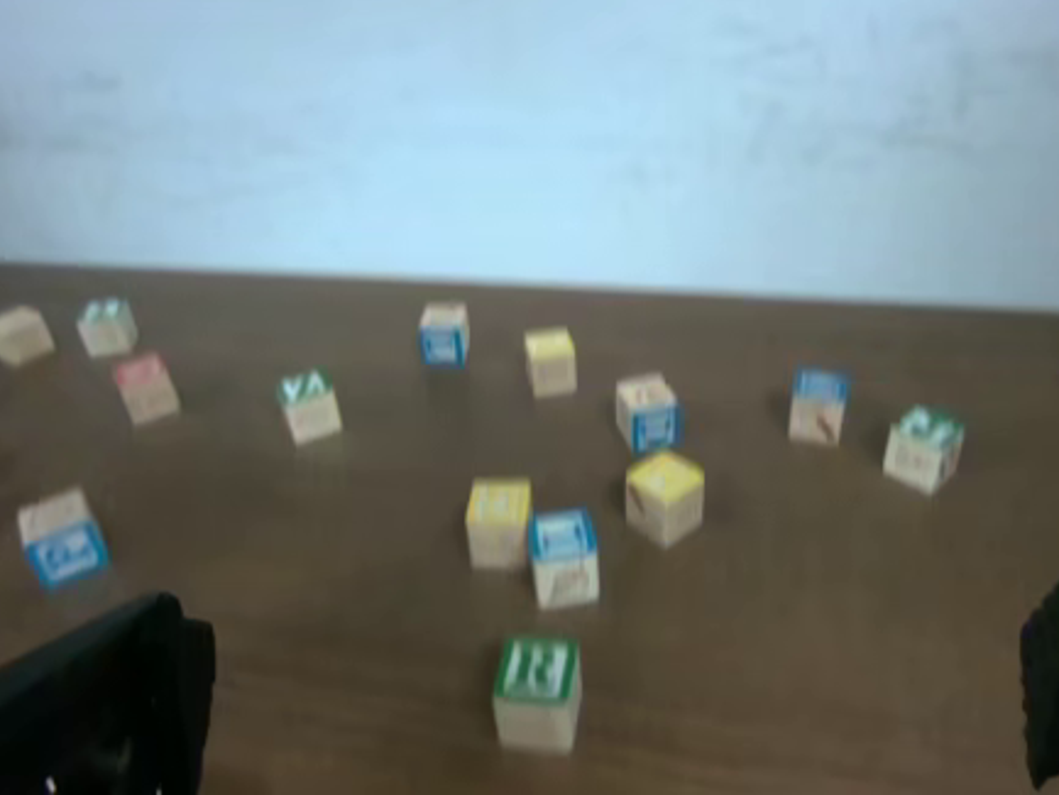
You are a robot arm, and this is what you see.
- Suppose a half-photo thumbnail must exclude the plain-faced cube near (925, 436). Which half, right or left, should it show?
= left
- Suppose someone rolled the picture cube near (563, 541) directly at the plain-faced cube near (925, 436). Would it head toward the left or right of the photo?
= right
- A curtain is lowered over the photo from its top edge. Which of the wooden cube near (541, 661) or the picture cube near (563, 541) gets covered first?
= the picture cube
